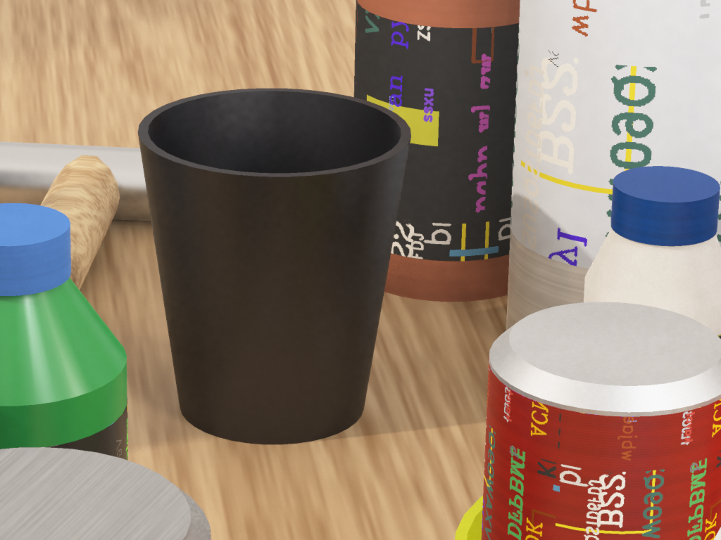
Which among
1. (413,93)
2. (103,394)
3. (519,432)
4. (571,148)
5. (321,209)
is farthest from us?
(413,93)

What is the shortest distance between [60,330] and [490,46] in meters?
0.284

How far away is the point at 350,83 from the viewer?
1189mm

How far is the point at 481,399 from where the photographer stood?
89.2 cm

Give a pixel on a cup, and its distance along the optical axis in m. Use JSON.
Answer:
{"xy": [273, 254], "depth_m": 0.824}

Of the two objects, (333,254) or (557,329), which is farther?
(333,254)

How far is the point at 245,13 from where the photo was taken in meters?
1.282

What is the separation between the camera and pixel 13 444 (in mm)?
686

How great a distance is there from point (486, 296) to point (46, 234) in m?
0.304

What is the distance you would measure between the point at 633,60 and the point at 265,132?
11.8 centimetres

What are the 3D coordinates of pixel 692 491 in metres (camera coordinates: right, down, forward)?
(0.069, 0.046, 0.583)

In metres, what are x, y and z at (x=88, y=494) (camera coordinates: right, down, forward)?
(-0.056, 0.046, 0.576)

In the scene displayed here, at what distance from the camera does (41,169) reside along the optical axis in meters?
1.019

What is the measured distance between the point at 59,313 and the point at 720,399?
7.31 inches

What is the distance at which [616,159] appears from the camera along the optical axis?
873 mm

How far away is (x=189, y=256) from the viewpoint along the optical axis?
0.835 m

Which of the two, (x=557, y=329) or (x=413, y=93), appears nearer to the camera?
(x=557, y=329)

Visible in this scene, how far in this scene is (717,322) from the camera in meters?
0.792
